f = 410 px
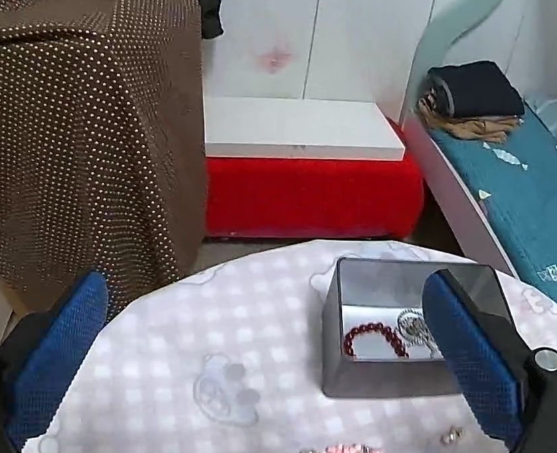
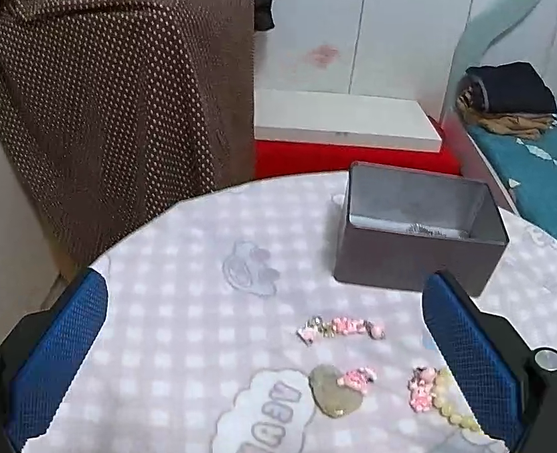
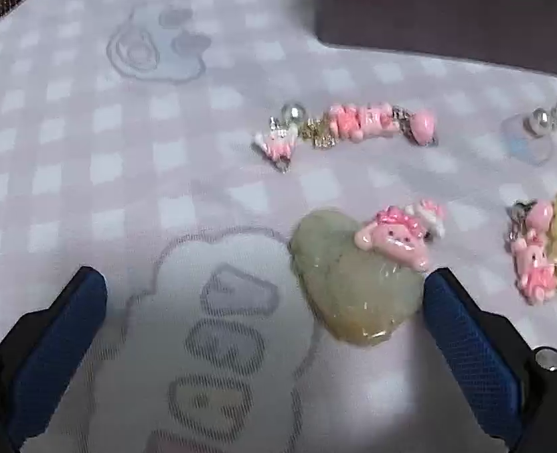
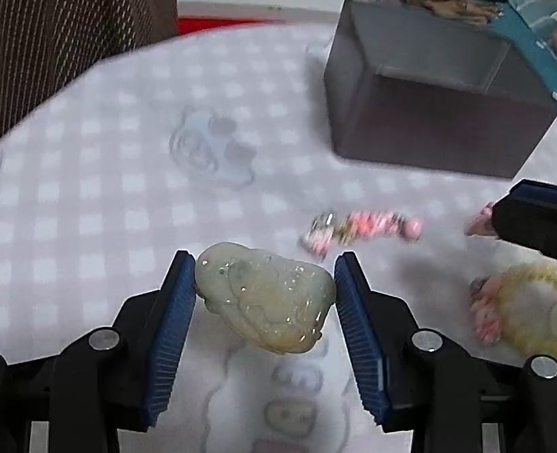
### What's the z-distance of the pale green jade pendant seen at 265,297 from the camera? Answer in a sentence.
The pale green jade pendant seen at 265,297 has a depth from the camera of 119 mm.

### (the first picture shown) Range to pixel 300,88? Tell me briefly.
In camera coordinates, pixel 300,88 has a depth of 1354 mm.

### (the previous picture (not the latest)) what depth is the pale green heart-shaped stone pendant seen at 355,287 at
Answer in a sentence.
The pale green heart-shaped stone pendant seen at 355,287 sits 113 mm from the camera.

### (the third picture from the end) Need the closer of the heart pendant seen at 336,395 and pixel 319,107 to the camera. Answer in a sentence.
Of the two, the heart pendant seen at 336,395 and pixel 319,107, the one nearest the camera is the heart pendant seen at 336,395.

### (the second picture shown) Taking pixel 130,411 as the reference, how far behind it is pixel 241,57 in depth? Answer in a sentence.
Seen from the camera, pixel 241,57 lies further off than pixel 130,411 by about 681 mm.

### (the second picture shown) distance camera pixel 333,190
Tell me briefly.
Pixel 333,190 has a depth from the camera of 461 mm.

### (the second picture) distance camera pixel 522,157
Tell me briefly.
The camera depth at pixel 522,157 is 1087 mm.

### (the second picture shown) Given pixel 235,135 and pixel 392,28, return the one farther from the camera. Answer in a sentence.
Measured from the camera, the farther of pixel 235,135 and pixel 392,28 is pixel 392,28.

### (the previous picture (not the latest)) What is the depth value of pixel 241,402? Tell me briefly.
The depth of pixel 241,402 is 106 mm.

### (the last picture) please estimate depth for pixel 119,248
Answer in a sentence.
From where the picture was taken, pixel 119,248 is about 189 mm away.

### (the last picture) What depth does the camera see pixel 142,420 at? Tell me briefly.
The camera is separated from pixel 142,420 by 68 mm.

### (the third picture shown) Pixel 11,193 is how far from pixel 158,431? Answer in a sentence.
Measured in 3D, the distance from pixel 158,431 to pixel 11,193 is 101 mm.

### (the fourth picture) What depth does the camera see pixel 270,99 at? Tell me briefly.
The distance from the camera to pixel 270,99 is 269 mm.

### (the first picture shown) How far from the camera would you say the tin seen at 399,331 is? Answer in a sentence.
The camera is separated from the tin seen at 399,331 by 351 mm.

